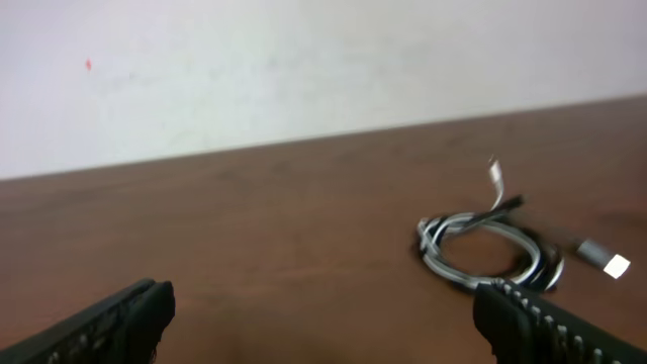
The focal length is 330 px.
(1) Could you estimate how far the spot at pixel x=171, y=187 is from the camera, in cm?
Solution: approximately 48.9 cm
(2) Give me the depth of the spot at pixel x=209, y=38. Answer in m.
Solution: approximately 0.508 m
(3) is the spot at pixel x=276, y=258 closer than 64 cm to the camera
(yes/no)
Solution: yes
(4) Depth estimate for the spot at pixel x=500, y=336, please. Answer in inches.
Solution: approximately 3.4 in
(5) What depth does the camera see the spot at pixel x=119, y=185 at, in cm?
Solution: approximately 50.2 cm
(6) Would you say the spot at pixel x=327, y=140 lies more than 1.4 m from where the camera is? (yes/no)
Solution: no
